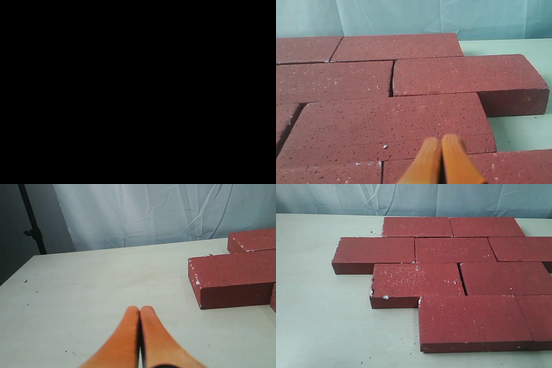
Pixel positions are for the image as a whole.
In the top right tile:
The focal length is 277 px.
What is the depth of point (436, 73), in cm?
45.0
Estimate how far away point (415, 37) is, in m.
0.580
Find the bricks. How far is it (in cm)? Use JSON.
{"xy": [389, 121], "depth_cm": 35.0}
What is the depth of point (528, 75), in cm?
44.8
